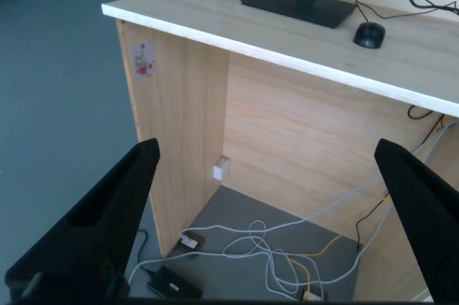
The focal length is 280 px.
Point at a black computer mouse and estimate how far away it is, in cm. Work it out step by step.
Location: (371, 31)
Endpoints: (356, 30), (382, 39)
Size in the image = √((382 - 356)² + (39 - 30)²) = 28 px
True size ≈ 4.7 cm
Depth = focal length · true size / size in the image = 280 · 4.7 / 28 = 47.0 cm
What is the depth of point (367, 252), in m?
1.237
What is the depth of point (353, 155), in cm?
112.9
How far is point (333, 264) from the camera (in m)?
1.285
